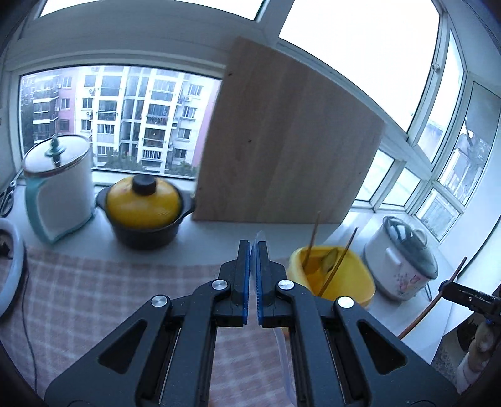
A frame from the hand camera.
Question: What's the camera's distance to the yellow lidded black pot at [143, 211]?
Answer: 0.285 m

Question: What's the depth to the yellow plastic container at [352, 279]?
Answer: 0.283 m

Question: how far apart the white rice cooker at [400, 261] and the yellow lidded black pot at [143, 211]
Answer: 0.575 m

